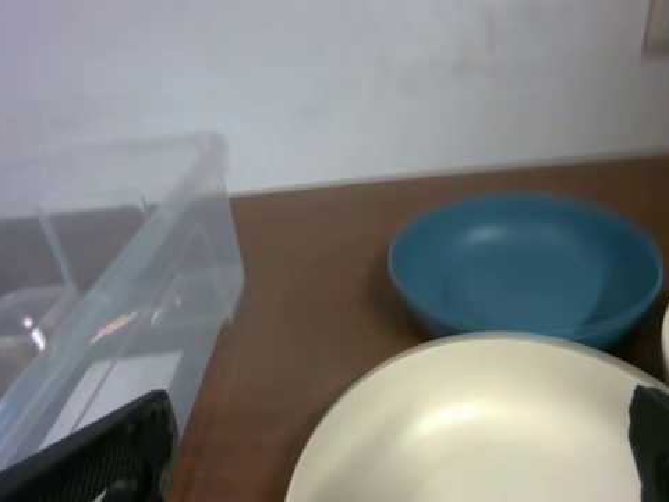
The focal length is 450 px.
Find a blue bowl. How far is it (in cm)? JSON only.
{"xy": [514, 262], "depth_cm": 41.5}
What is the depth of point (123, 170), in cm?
37.8
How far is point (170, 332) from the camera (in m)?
0.303
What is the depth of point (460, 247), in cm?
43.1
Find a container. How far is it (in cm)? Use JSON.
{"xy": [103, 290], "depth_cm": 20.2}
